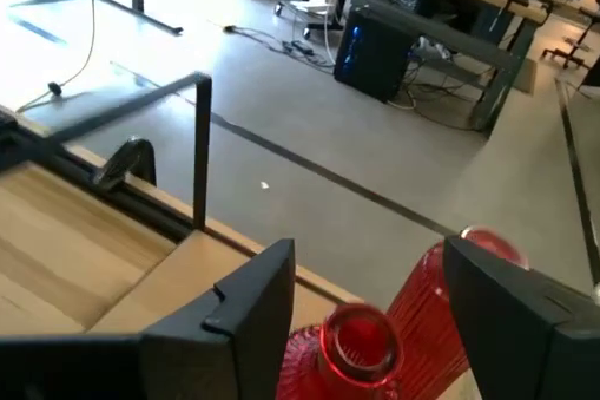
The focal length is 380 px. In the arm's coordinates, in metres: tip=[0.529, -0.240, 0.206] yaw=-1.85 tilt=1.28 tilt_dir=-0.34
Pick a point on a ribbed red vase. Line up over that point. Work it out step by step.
Ribbed red vase: at (343, 353)
Spot straight below the gripper: (351, 299)
Gap right in the picture ≈ -0.002 m
Gap up in the picture ≈ -0.016 m
Picture right, in the arm's axes = (cos(yaw), sin(yaw)) = (cos(-1.85), sin(-1.85)) = (-0.276, -0.961)
Picture up, in the arm's axes = (-sin(yaw), cos(yaw)) = (0.961, -0.276)
Move = gap right × picture right + gap up × picture up = -0.002 × (-0.276, -0.961) + (-0.016) × (0.961, -0.276) = (-0.015, 0.006) m
New position = tip + move = (0.529, -0.240) + (-0.015, 0.006) = (0.514, -0.234) m
Distance to move = √((-0.015)² + 0.006²) = 0.016 m
Already lined up (within 0.02 m)? 0.016 < 0.02, so yes
